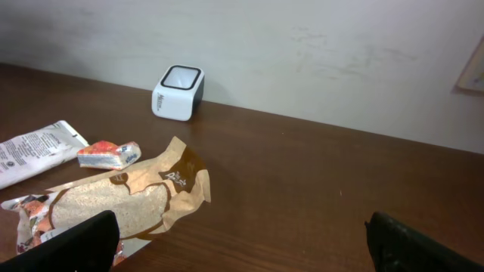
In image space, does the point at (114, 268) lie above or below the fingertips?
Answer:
In the photo, the point at (114, 268) is below the fingertips.
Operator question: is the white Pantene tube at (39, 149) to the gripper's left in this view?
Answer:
Yep.
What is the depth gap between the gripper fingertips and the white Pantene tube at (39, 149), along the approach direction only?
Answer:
About 23.1 cm along the axis.
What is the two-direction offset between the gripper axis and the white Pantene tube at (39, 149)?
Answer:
You'd move 28.5 cm to the left and 9.1 cm down.
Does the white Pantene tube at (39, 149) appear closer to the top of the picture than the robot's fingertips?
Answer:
Yep.
